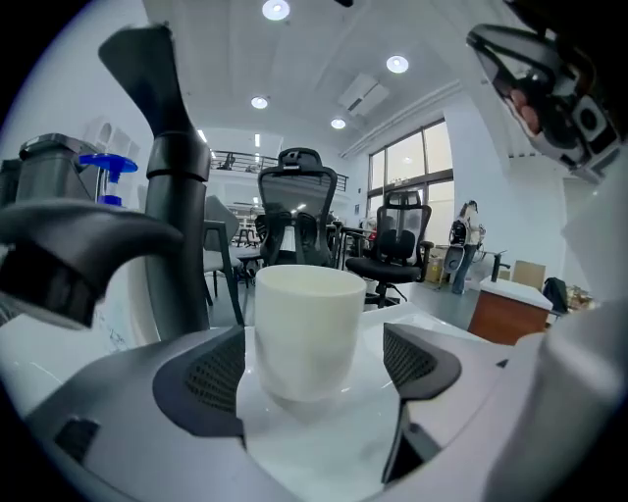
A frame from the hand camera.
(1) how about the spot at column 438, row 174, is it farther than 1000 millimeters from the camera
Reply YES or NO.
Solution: YES
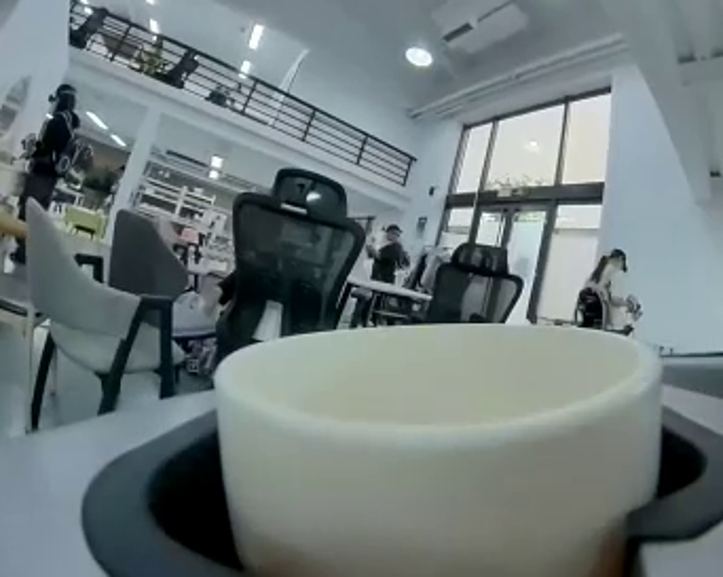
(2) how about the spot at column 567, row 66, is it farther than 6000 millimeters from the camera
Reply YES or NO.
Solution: NO
